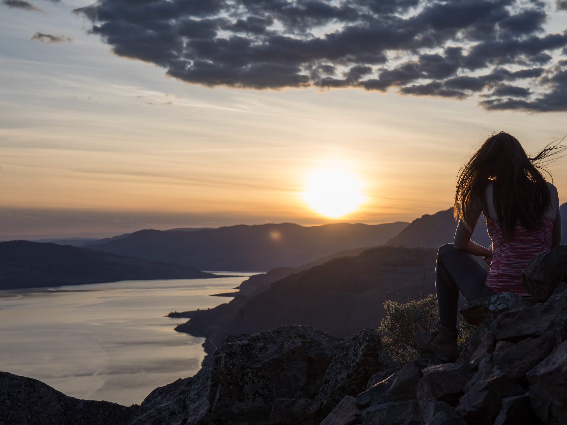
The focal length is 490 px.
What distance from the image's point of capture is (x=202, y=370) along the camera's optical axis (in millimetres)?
8062

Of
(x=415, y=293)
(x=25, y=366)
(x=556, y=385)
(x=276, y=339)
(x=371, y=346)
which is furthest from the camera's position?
(x=25, y=366)

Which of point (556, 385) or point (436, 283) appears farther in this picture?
point (436, 283)

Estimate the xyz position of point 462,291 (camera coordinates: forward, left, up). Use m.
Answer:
(5.31, -1.96, -0.87)

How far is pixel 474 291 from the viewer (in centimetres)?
507

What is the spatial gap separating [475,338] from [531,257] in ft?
3.22

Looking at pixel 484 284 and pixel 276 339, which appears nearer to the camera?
pixel 484 284

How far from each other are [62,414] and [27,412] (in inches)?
21.0

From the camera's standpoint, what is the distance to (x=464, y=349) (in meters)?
4.77

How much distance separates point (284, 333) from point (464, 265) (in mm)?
3298

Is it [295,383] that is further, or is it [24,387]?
[24,387]

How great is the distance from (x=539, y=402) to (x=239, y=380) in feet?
13.3

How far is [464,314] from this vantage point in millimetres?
5113

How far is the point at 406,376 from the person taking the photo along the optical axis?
4330mm

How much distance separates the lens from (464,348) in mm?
4938

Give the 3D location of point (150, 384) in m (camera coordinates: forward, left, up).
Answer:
(71.27, 19.38, -25.09)

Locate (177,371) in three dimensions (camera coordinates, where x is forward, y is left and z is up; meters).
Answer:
(77.04, 16.70, -25.08)

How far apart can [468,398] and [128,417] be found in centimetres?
711

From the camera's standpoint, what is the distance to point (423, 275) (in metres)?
73.1

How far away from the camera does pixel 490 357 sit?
3774 millimetres

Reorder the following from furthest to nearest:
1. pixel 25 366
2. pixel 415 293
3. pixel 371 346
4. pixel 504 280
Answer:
pixel 25 366
pixel 415 293
pixel 371 346
pixel 504 280

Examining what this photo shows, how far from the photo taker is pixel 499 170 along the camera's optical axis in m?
4.80

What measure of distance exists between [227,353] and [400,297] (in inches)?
2433
